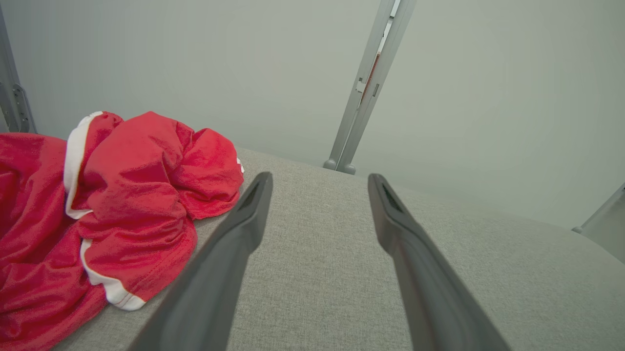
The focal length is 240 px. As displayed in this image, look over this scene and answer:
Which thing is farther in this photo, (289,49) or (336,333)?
(289,49)

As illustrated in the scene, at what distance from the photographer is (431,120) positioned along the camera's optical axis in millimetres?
695

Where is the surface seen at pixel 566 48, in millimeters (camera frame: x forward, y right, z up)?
(581, 668, 309)

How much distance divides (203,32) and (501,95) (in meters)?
0.83

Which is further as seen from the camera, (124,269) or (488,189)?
(488,189)

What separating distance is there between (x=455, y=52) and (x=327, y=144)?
417mm

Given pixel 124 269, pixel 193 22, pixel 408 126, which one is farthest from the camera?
pixel 408 126

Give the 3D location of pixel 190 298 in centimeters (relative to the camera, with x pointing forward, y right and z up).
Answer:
(5.5, -2.9, -3.1)

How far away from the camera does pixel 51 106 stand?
71.2 centimetres

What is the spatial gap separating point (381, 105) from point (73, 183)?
0.66 m

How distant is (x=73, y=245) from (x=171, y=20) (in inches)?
24.39

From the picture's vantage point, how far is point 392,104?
2.226 feet

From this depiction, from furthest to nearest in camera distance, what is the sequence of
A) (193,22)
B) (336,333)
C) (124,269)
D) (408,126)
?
(408,126) > (193,22) > (336,333) > (124,269)

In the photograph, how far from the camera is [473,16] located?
564 millimetres

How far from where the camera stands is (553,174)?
0.76 m

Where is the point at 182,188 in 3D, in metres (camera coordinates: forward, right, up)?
(0.268, -0.146, -0.025)

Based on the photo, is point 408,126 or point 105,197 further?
point 408,126

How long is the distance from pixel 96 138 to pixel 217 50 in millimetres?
498

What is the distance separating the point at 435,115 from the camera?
686 millimetres

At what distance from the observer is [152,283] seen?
0.18 meters

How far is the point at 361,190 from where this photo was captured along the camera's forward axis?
415 mm

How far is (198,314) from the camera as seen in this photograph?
0.05 m

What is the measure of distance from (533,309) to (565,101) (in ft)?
2.27
